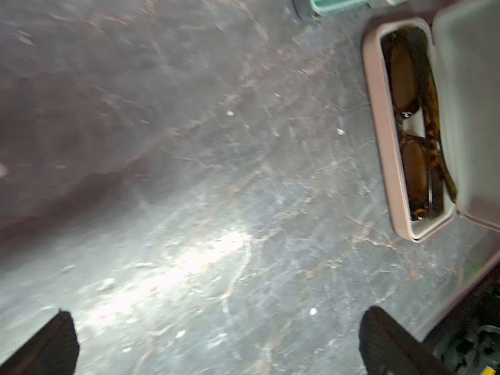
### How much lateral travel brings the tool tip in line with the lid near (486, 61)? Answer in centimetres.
Right: 19.6 cm

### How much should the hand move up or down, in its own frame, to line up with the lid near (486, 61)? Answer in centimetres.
Up: 4.0 cm

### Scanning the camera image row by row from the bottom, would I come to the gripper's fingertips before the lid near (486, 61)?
Yes

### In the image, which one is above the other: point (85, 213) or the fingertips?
Point (85, 213)

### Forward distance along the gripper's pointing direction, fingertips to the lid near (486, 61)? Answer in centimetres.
16.6 cm

